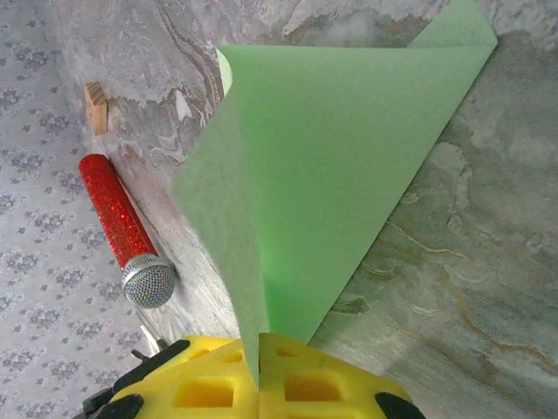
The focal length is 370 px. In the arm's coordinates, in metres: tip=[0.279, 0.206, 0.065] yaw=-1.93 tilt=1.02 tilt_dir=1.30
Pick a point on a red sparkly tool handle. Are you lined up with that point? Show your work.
Red sparkly tool handle: pixel (122, 226)
Spot straight below the gripper: (399, 279)
Error right in the image ≈ -0.304 m
Error up in the image ≈ -0.126 m (measured in the arm's xy plane; from this camera angle, the point appears above the landing spot)
Image right, in the arm's axes = (cos(yaw), sin(yaw)) = (cos(-1.93), sin(-1.93)) = (-0.352, -0.936)
Image up, in the arm's axes = (-sin(yaw), cos(yaw)) = (0.936, -0.352)
Move = error right · image right + error up · image up = -0.304 · (-0.352, -0.936) + (-0.126) · (0.936, -0.352) = (-0.011, 0.329) m
Goal = tip + move = (0.279, 0.206) + (-0.011, 0.329) = (0.268, 0.535) m
Distance to move = √((-0.011)² + 0.329²) = 0.329 m
Lined up (within 0.02 m)? 0.329 ≥ 0.02, so no
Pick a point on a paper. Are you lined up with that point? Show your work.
Paper: pixel (318, 137)
Spot straight below the gripper: (399, 279)
Error right in the image ≈ -0.027 m
Error up in the image ≈ 0.042 m
Image right, in the arm's axes = (cos(yaw), sin(yaw)) = (cos(-1.93), sin(-1.93)) = (-0.352, -0.936)
Image up, in the arm's axes = (-sin(yaw), cos(yaw)) = (0.936, -0.352)
Move = error right · image right + error up · image up = -0.027 · (-0.352, -0.936) + 0.042 · (0.936, -0.352) = (0.049, 0.010) m
Goal = tip + move = (0.279, 0.206) + (0.049, 0.010) = (0.328, 0.216) m
Distance to move = √(0.049² + 0.010²) = 0.050 m
Lined up (within 0.02 m)? 0.050 ≥ 0.02, so no
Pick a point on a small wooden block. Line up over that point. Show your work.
Small wooden block: pixel (95, 96)
Spot straight below the gripper: (399, 279)
Error right in the image ≈ -0.371 m
Error up in the image ≈ -0.005 m (measured in the arm's xy plane; from this camera angle, the point appears above the landing spot)
Image right, in the arm's axes = (cos(yaw), sin(yaw)) = (cos(-1.93), sin(-1.93)) = (-0.352, -0.936)
Image up, in the arm's axes = (-sin(yaw), cos(yaw)) = (0.936, -0.352)
Move = error right · image right + error up · image up = -0.371 · (-0.352, -0.936) + (-0.005) · (0.936, -0.352) = (0.126, 0.349) m
Goal = tip + move = (0.279, 0.206) + (0.126, 0.349) = (0.405, 0.555) m
Distance to move = √(0.126² + 0.349²) = 0.371 m
Lined up before moving (within 0.02 m)? 0.371 ≥ 0.02, so no
